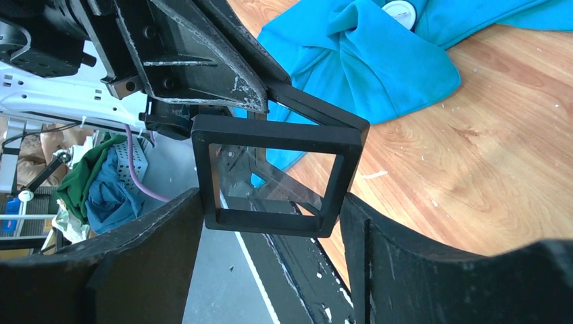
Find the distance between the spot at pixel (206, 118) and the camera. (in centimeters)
11.7 centimeters
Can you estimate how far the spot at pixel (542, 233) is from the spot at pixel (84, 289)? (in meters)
0.288 meters
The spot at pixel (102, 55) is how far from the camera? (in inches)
6.5 inches
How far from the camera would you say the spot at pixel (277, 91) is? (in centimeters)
14.3 centimeters
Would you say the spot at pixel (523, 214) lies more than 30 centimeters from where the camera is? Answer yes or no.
No
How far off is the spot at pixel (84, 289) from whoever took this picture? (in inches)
2.4 inches
